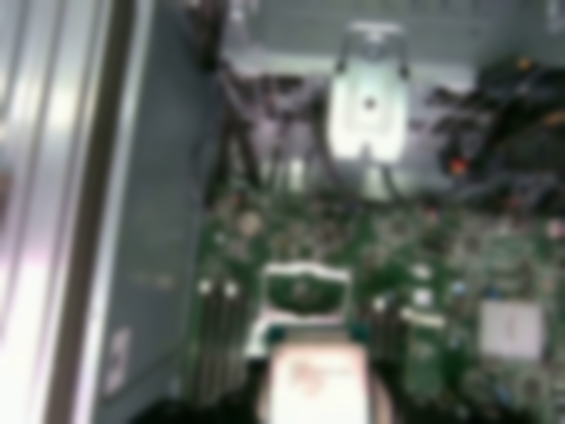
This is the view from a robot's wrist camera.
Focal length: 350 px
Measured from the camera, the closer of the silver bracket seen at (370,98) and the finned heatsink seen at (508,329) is the silver bracket.
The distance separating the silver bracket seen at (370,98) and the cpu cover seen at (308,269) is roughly 14 centimetres.
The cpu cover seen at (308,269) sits 29 centimetres from the camera.
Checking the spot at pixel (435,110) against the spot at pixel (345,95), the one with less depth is the spot at pixel (345,95).
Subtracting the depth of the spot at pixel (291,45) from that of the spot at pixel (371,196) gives 8 centimetres.
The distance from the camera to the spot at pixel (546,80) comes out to 21 centimetres.
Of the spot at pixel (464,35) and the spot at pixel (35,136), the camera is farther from the spot at pixel (35,136).
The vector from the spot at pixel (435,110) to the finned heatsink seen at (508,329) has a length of 17 centimetres.
